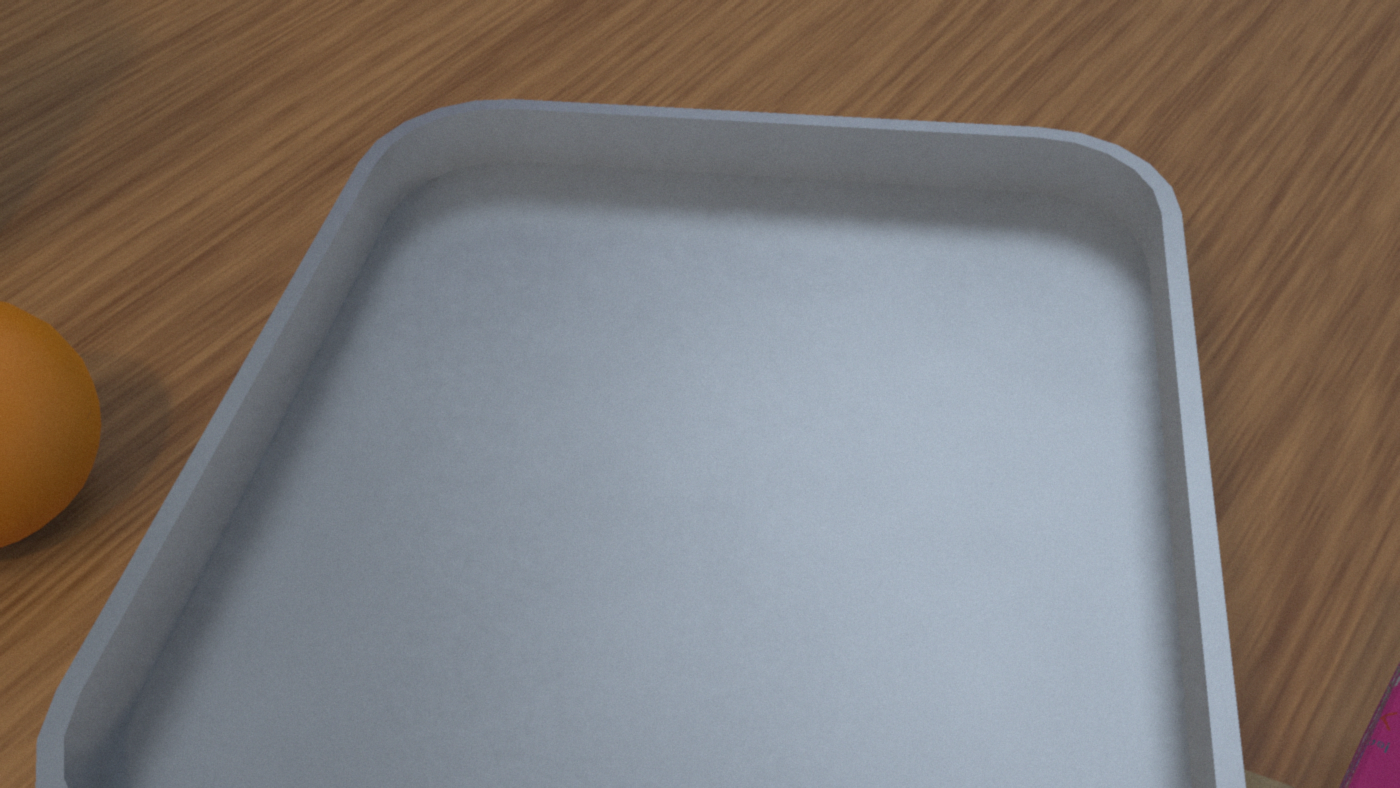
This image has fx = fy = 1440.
Relative to the camera, the spot at pixel column 72, row 365 sits at a depth of 13.0 in.
The range from the camera to the spot at pixel column 599, row 451 is 13.8 in.
From the viewpoint of this photo, the spot at pixel column 126, row 745 is 11.7 in away.
The Euclidean distance from the spot at pixel column 1341, row 25 to the spot at pixel column 599, row 451 measures 11.9 in.
Between the spot at pixel column 1341, row 25 and the spot at pixel column 159, row 474, the one lying at greater depth is the spot at pixel column 1341, row 25.
The camera sees the spot at pixel column 1163, row 597 at a depth of 12.2 in.
A straight line from the spot at pixel column 1163, row 597 to the spot at pixel column 159, row 474 would be 9.4 in long.
The distance separating the spot at pixel column 126, row 745 and the spot at pixel column 72, row 365 is roughly 3.5 in.
